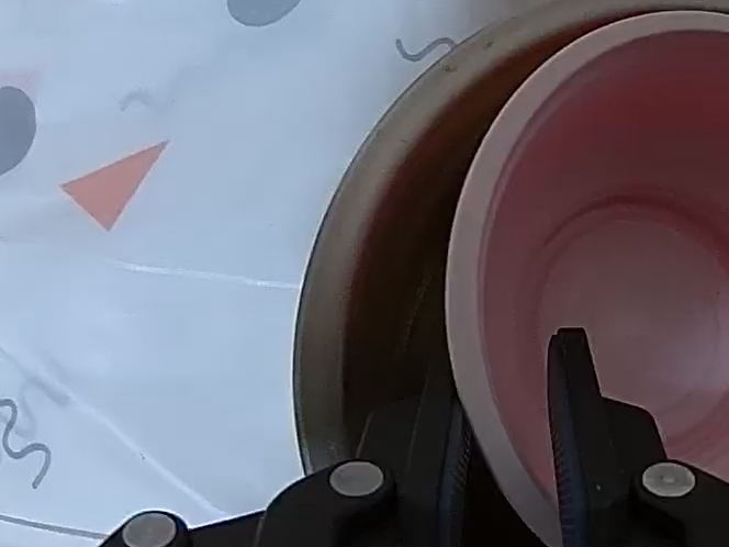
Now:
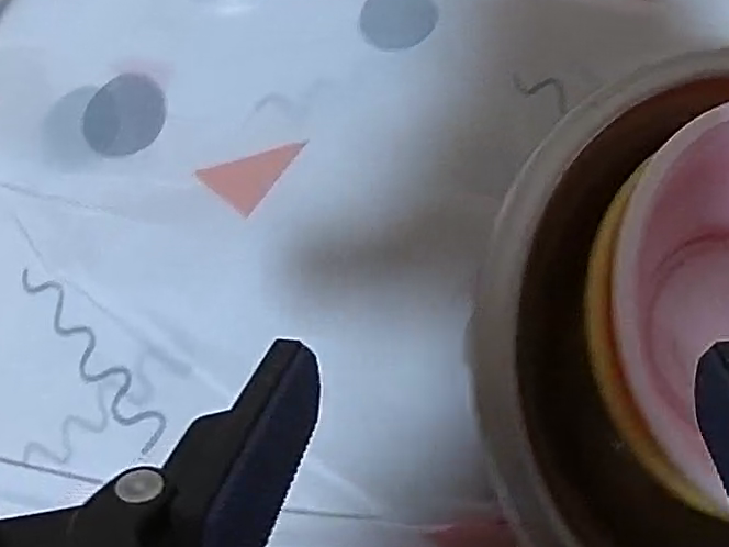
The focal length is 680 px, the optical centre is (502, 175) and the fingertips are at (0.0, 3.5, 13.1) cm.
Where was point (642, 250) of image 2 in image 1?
[495, 227]
